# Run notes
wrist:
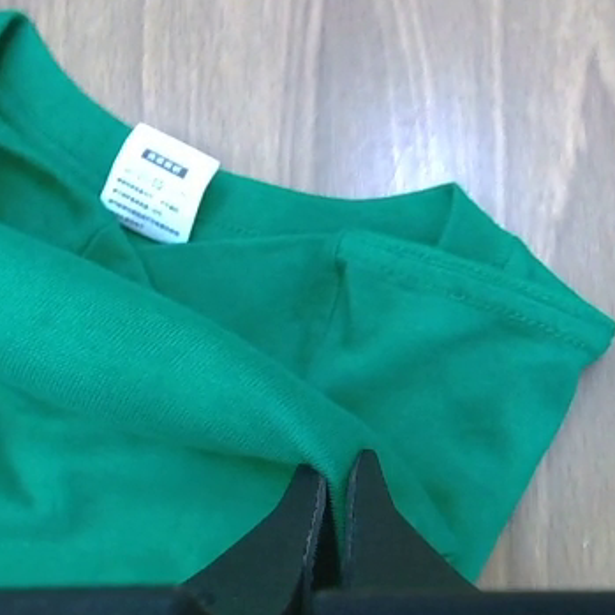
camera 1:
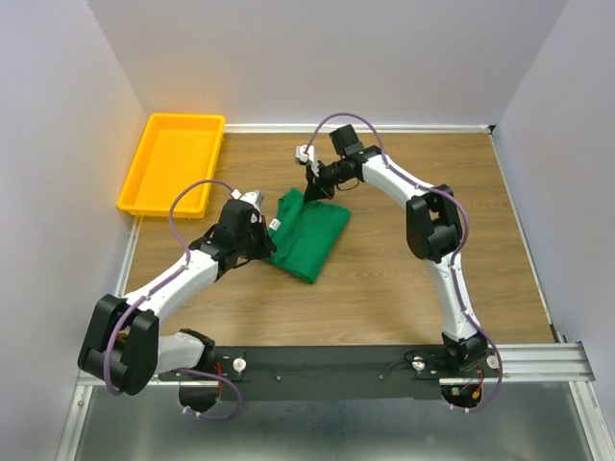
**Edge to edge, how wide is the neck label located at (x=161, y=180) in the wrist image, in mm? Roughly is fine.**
29mm

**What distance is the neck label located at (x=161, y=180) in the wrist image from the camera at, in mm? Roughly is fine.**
204mm

